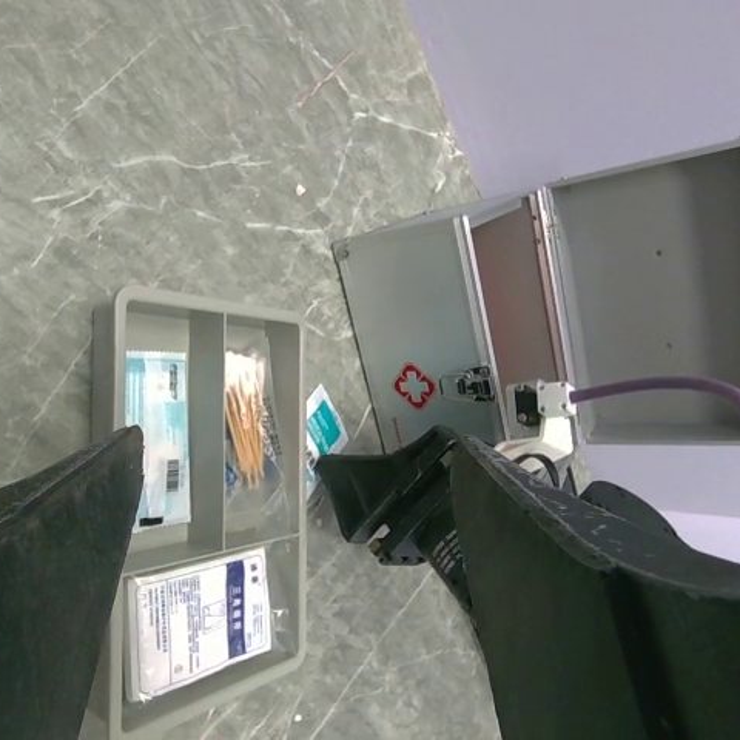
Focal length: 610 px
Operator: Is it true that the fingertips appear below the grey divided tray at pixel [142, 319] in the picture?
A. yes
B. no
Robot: A.
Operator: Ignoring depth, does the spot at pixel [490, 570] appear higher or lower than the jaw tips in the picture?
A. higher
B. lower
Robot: B.
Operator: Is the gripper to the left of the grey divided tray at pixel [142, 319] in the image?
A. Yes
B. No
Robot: B.
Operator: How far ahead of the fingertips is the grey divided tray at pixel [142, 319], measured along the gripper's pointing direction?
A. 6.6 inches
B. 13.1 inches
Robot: A.
